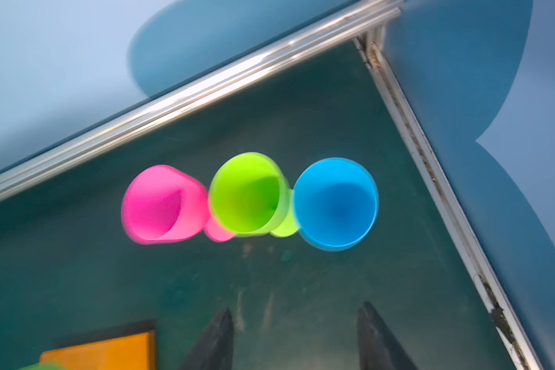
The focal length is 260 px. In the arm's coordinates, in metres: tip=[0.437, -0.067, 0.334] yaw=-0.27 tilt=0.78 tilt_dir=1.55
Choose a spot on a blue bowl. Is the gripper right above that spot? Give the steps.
Blue bowl: pixel (346, 182)
Where the gripper would land: (338, 267)
Error right in the image ≈ 0.021 m
Error up in the image ≈ 0.090 m
Image right, in the arm's axes = (cos(yaw), sin(yaw)) = (cos(-0.27), sin(-0.27)) = (0.964, -0.267)
Image up, in the arm's axes = (-sin(yaw), cos(yaw)) = (0.267, 0.964)
Move = error right · image right + error up · image up = 0.021 · (0.964, -0.267) + 0.090 · (0.267, 0.964) = (0.044, 0.081) m
Goal = tip + move = (0.437, -0.067) + (0.044, 0.081) = (0.481, 0.014) m
Length of the move = √(0.044² + 0.081²) = 0.092 m
Lined up (within 0.02 m)? 0.092 ≥ 0.02, so no
